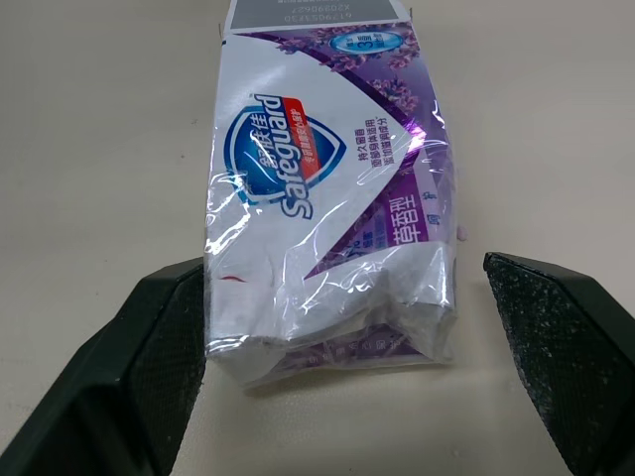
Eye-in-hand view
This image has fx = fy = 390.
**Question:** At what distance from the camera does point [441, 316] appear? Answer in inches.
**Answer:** 3.1 in

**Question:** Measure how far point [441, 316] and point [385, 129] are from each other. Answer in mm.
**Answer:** 49 mm

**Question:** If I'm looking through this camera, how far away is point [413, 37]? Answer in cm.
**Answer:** 11.5 cm

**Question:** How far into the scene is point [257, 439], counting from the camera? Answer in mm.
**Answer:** 93 mm

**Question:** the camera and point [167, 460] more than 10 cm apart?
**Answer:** nope

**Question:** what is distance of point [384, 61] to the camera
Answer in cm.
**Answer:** 11.0 cm

